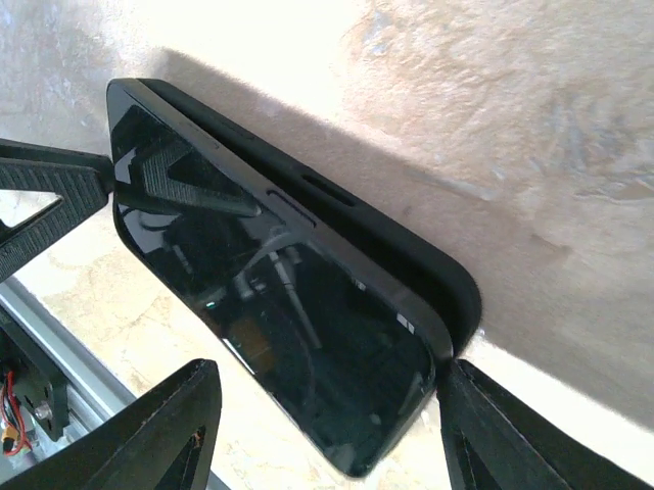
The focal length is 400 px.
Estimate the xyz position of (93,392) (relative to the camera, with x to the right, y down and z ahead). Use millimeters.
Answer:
(-162, 104, 275)

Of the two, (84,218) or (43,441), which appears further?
(43,441)

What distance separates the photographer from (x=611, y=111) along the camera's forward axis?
0.081 m

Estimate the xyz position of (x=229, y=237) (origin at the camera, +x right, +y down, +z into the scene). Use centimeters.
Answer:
(-2.9, -0.2, 11.8)

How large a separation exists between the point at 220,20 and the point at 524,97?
100 mm

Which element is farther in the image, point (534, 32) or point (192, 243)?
point (192, 243)

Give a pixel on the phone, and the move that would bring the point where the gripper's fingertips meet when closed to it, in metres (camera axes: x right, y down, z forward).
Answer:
(286, 296), offset (-0.012, -0.019, 0.014)

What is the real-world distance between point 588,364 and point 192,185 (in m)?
0.117

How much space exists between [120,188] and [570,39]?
0.512 ft

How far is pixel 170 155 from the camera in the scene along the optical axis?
126 millimetres

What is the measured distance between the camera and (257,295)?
0.118 m

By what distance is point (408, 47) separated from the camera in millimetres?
100

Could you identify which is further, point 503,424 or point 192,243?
point 192,243

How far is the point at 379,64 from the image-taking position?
4.15 inches

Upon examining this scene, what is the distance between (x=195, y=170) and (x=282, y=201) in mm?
34

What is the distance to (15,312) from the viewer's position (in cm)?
32.7

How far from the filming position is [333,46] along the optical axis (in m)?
0.111

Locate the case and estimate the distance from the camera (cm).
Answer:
[409,255], 10.3 cm

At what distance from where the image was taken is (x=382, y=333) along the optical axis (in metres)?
0.092
